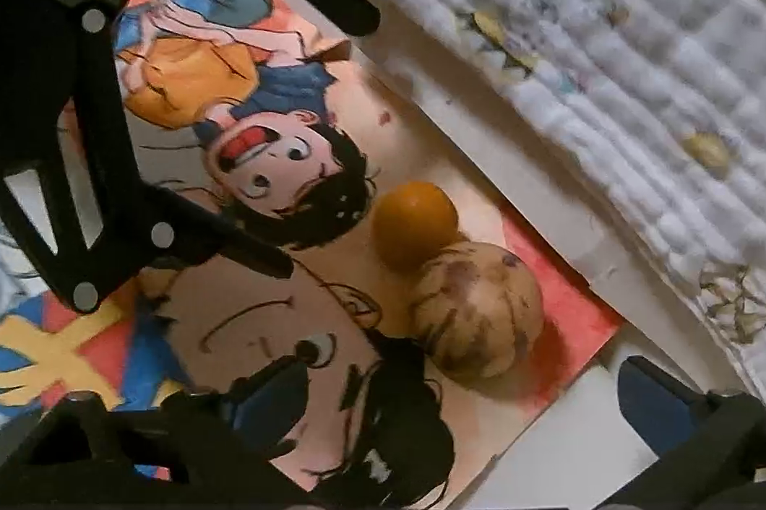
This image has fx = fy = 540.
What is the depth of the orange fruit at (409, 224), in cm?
22.1
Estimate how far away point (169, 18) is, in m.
0.255
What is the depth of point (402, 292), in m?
0.218
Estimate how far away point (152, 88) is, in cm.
22.6
